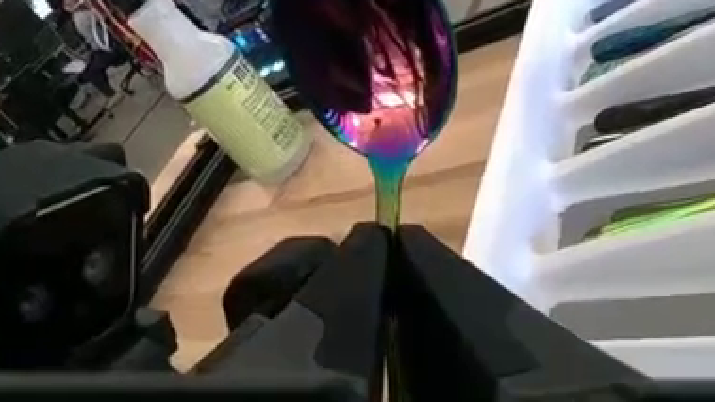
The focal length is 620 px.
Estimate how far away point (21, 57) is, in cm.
490.9
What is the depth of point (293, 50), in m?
0.113
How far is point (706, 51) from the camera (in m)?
0.307
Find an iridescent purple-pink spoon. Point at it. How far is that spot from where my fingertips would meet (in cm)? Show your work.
Where the fingertips would meet: pixel (394, 249), depth: about 10.9 cm
Iridescent purple-pink spoon: pixel (361, 23), depth: about 10.8 cm
Ahead = object depth - fingertip depth = 10.8 - 10.9 = -0.1 cm
Right of the fingertips: about -0.6 cm
Down from the fingertips: about -4.0 cm
Distance = sqrt(ahead^2 + right^2 + down^2) = sqrt((-0.1)^2 + (-0.6)^2 + (-4.0)^2) = 4.0 cm
